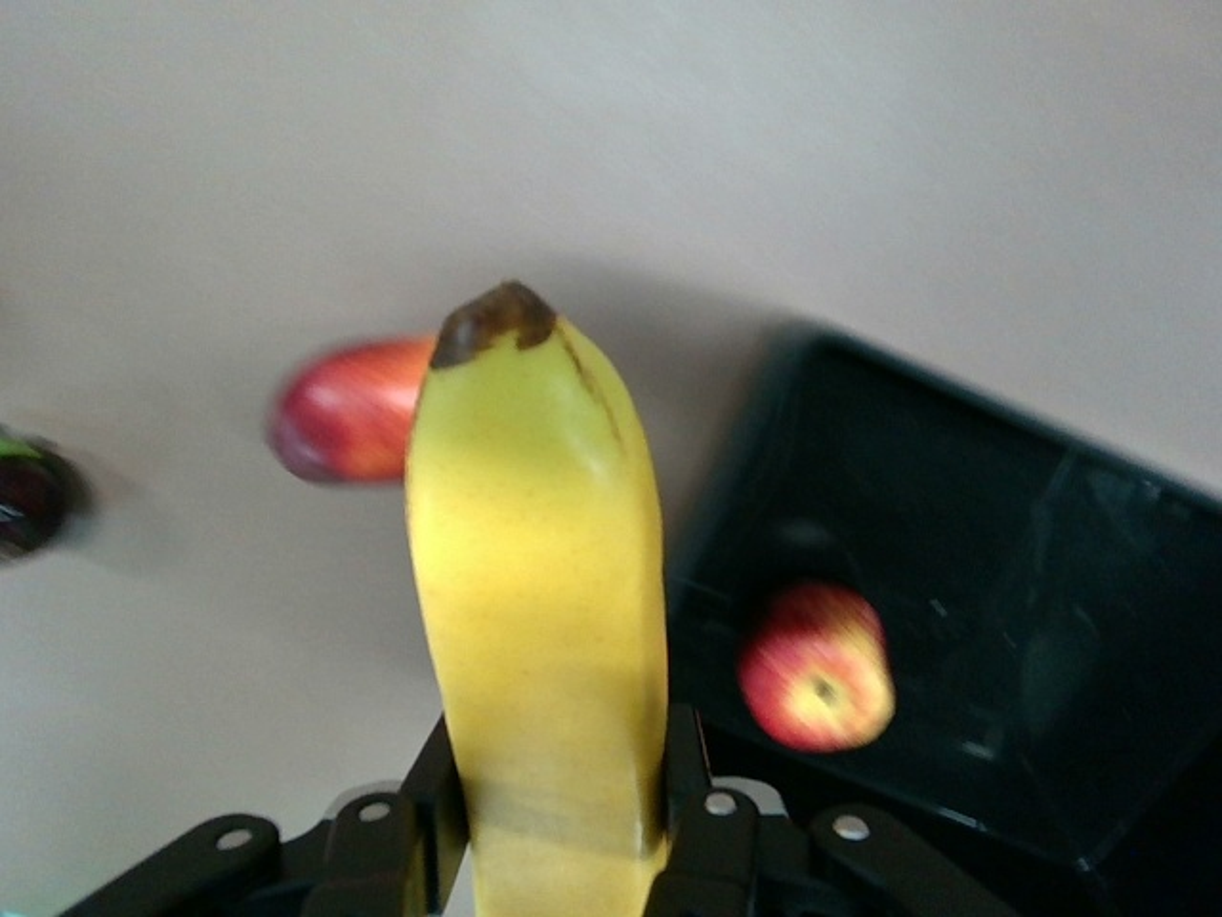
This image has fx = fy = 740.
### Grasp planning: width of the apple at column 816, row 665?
It measures about 65 millimetres.

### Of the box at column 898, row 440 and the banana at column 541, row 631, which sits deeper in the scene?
The box is further.

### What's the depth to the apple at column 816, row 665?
Looks like 317 millimetres.

